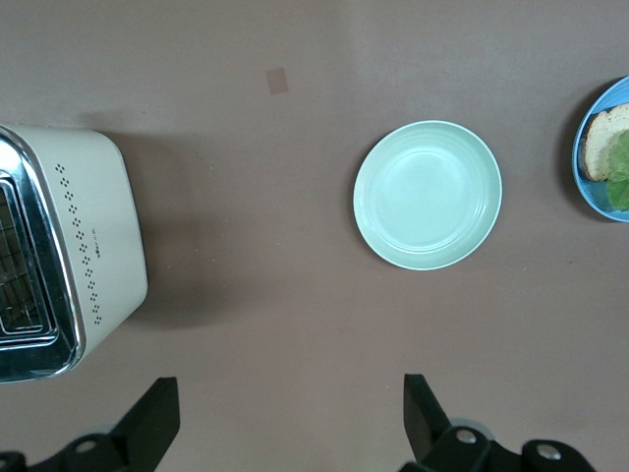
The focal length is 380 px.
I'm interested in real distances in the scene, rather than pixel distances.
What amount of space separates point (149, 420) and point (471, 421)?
24.73 inches

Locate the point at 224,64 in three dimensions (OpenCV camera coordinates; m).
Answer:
(-0.118, -0.222, 0.478)

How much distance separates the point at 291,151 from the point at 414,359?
1.189ft

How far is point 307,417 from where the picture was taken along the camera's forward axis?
607 millimetres

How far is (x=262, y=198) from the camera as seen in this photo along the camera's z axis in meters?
0.52

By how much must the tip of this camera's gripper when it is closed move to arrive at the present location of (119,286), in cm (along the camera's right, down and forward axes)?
(-22.1, -0.8, 27.7)

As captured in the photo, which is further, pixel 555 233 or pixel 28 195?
pixel 555 233

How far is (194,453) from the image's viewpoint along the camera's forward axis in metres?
0.62

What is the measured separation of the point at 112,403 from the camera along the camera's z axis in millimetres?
590

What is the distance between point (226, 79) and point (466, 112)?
0.32 metres

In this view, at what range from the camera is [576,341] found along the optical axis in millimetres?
588

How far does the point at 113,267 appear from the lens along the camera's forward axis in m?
0.43

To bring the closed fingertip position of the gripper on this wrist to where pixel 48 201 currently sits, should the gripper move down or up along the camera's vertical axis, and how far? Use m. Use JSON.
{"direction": "up", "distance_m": 0.098}

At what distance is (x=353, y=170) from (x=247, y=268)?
0.665 feet

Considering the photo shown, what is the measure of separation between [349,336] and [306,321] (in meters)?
0.07

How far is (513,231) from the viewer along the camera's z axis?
543 millimetres

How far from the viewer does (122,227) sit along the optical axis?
18.09 inches

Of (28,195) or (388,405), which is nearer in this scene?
(28,195)

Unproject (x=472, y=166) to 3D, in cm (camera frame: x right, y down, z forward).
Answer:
(20.8, -9.9, 50.9)

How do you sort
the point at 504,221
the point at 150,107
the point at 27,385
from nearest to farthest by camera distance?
the point at 150,107
the point at 504,221
the point at 27,385

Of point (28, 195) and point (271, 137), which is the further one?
point (271, 137)

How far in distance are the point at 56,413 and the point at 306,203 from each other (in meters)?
0.51

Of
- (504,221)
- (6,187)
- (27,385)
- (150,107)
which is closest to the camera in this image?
(6,187)

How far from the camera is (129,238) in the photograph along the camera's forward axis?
475mm

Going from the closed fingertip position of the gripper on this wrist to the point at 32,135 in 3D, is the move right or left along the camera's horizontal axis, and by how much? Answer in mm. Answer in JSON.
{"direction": "left", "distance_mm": 251}

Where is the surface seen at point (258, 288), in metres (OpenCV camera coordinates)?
(-0.085, 0.070, 0.551)

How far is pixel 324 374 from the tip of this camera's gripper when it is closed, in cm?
44.9
